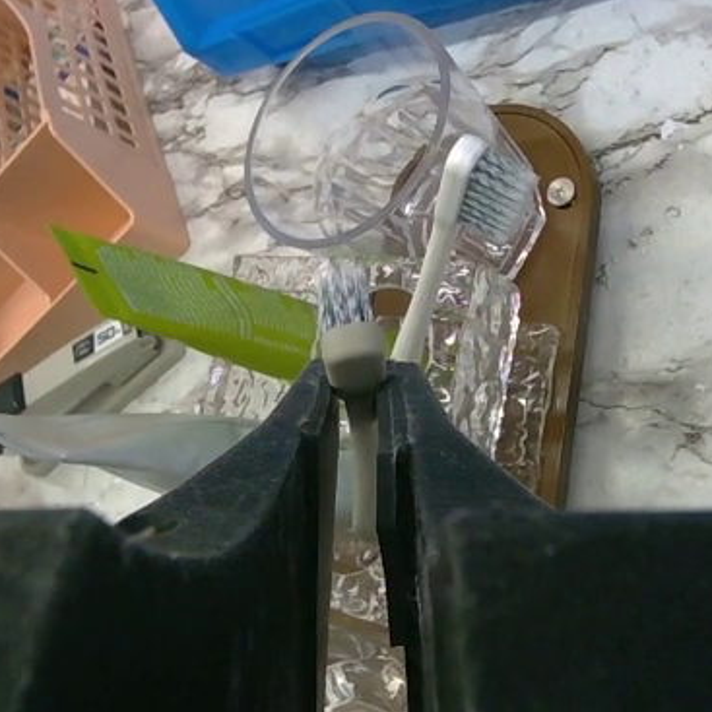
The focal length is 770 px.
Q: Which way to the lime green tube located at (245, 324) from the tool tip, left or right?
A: Left.
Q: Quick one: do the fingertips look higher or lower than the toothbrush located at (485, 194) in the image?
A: Lower.
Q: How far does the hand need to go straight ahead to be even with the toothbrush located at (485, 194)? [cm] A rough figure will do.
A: 10 cm.
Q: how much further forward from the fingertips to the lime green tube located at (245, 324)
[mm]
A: 49 mm.
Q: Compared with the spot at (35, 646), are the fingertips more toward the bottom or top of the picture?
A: Top.
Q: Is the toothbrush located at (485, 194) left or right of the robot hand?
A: Right.
